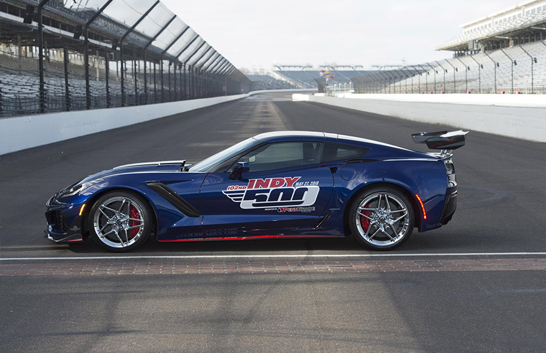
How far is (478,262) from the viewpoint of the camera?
564cm

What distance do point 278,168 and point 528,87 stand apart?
40760mm

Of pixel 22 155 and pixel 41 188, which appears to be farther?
pixel 22 155

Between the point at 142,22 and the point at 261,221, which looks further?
the point at 142,22

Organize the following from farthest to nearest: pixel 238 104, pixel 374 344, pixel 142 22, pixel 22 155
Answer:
pixel 238 104
pixel 142 22
pixel 22 155
pixel 374 344

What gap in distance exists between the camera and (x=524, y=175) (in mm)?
11344

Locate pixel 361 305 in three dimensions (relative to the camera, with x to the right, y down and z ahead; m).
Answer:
(0.63, 0.91, 4.46)

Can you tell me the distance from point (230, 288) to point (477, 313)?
1.81 metres

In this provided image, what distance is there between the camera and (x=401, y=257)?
584 centimetres

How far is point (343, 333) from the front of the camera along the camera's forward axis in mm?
3934

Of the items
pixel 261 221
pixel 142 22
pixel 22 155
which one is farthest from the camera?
pixel 142 22

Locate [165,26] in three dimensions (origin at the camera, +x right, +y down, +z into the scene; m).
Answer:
(-5.38, -7.49, 31.53)

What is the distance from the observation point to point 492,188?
9.95 m

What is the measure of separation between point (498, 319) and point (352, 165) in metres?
2.30

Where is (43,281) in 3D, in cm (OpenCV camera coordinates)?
(-184, 85, 508)

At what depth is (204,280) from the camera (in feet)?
16.8

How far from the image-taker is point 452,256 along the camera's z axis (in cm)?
590

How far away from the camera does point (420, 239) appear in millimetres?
6641

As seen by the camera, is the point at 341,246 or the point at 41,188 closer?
the point at 341,246

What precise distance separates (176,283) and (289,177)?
1572 millimetres

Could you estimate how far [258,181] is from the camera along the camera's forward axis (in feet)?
19.6

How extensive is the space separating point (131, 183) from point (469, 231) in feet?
11.9

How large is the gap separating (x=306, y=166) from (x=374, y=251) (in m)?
1.04
